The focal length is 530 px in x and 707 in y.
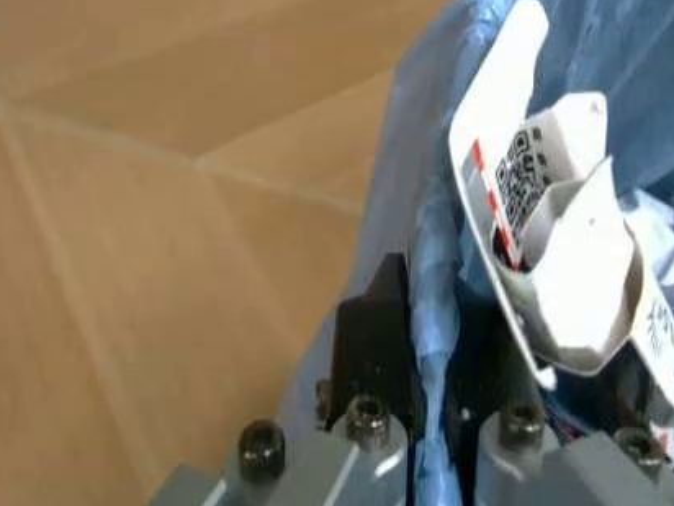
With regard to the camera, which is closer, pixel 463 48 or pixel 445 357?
pixel 445 357

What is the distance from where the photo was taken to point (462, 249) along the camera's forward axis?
11.2 centimetres

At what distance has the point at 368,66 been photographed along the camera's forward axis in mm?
615

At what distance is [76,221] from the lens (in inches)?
18.93

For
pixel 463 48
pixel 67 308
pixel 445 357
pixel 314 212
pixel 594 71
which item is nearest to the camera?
pixel 445 357

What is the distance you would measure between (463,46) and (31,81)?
1.789ft

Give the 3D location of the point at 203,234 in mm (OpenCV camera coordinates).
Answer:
(-120, -12, 490)

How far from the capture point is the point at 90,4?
1.999 feet

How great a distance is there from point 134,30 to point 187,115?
11.4 centimetres

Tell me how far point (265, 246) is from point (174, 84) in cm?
18.0

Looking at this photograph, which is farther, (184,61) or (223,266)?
(184,61)

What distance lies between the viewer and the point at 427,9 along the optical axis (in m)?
0.678

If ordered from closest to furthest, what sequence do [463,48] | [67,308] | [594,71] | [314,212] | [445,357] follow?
[445,357] < [463,48] < [594,71] < [67,308] < [314,212]

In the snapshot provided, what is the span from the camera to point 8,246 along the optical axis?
46.6 cm

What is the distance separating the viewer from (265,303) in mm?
468

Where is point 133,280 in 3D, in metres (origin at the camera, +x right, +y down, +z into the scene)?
(-0.173, 0.018, 0.462)

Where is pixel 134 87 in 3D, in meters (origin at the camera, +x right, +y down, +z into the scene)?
(-0.205, -0.126, 0.559)

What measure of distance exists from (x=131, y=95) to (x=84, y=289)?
0.174 metres

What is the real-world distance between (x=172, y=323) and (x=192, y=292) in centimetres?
2.7

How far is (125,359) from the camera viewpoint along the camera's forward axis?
43.2 centimetres

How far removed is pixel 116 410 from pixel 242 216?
168 mm

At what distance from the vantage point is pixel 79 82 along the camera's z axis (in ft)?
1.816
